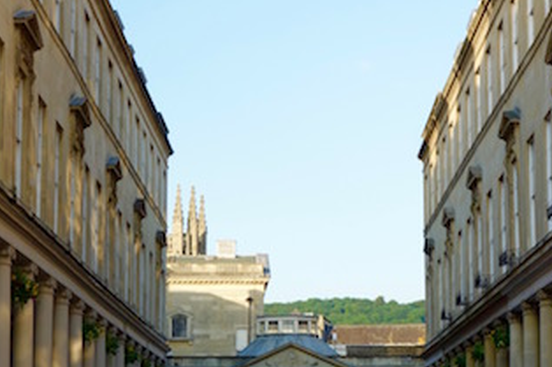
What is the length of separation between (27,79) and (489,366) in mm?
15675

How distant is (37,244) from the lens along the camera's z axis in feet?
99.7

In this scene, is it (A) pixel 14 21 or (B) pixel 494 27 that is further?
(B) pixel 494 27

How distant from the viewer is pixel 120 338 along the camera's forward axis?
1839 inches

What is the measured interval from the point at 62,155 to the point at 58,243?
11.5ft

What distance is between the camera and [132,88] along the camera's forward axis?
5166cm

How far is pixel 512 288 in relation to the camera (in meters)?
33.6

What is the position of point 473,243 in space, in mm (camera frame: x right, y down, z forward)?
(5883, 1776, 42810)

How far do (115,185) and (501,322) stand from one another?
46.4ft

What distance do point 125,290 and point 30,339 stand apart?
19.3m

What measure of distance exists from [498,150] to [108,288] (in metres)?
12.1

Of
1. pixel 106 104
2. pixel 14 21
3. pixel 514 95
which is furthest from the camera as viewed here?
pixel 106 104

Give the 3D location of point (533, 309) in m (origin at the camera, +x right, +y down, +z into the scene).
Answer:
(5.68, 2.79, 31.66)

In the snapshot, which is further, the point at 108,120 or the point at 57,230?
the point at 108,120

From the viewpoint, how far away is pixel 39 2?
1260 inches

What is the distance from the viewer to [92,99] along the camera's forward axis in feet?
133

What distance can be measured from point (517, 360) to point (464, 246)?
1181cm

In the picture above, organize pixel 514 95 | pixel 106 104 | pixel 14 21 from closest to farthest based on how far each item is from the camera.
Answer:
1. pixel 14 21
2. pixel 514 95
3. pixel 106 104

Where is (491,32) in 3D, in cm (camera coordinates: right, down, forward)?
(587, -411, 3950)

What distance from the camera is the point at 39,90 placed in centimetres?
3162

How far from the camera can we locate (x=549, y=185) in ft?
98.1

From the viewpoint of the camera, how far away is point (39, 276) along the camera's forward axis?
31.3 meters
